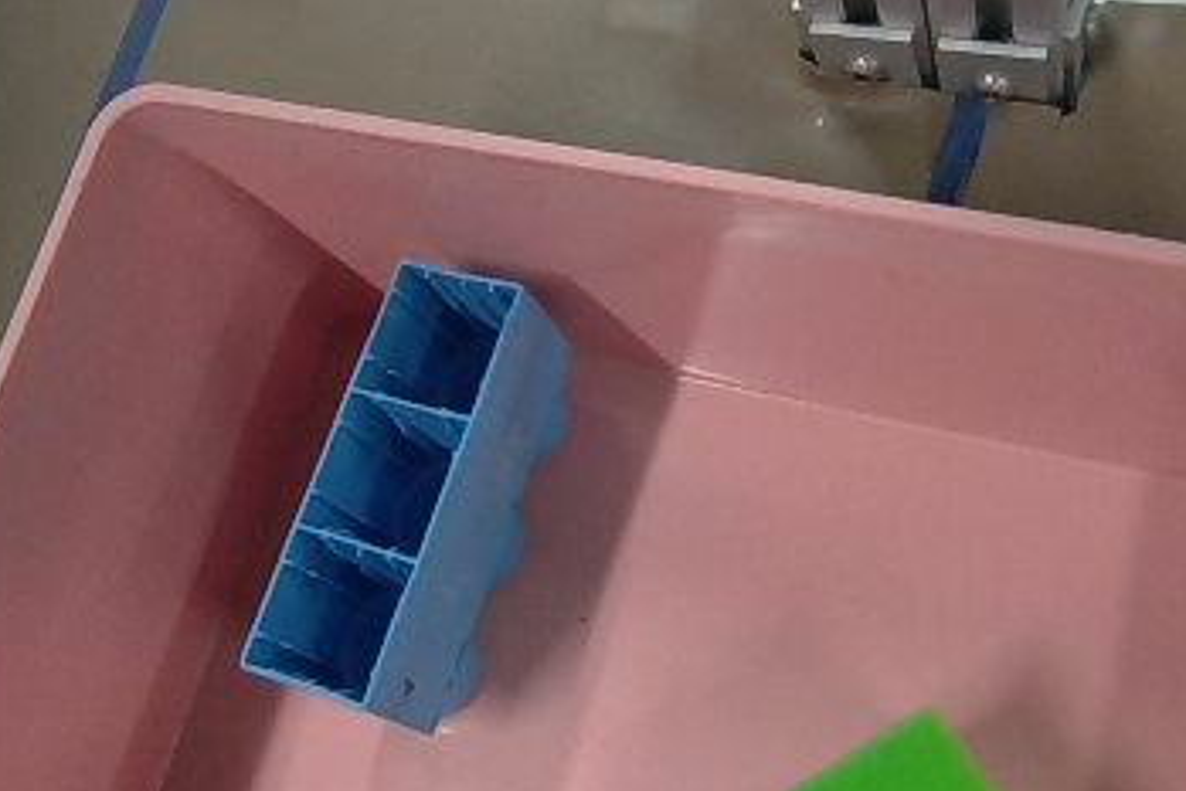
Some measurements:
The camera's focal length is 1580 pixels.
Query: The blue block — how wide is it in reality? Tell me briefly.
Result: 5.0 cm, roughly.
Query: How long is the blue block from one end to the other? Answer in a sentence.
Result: I'd say 9.9 cm.
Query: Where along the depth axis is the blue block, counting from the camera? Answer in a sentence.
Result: The camera is 36.8 cm from the blue block.
